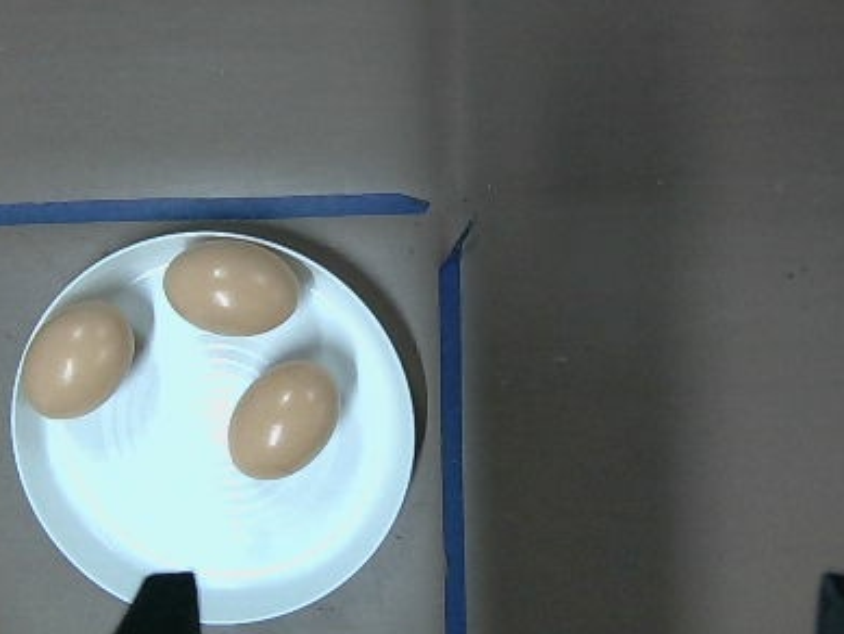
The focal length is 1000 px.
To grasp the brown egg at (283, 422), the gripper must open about 2.2 in.
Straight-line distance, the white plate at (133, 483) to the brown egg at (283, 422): 3.7 in.
